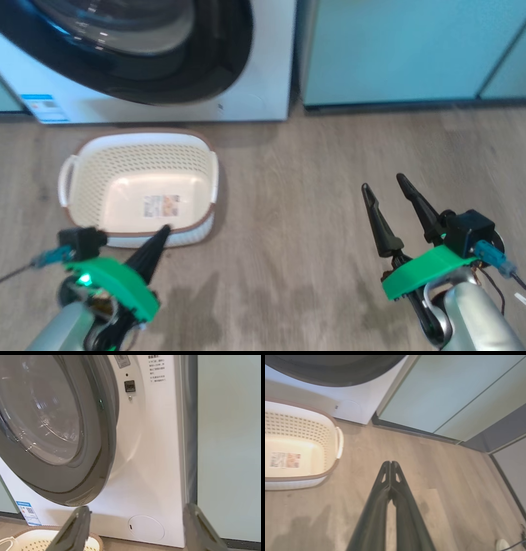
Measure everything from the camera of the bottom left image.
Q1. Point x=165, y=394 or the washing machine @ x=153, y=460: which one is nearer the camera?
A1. point x=165, y=394

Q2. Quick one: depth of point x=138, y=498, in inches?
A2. 24.1 inches

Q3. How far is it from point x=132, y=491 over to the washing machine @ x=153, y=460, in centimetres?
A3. 11.8 centimetres

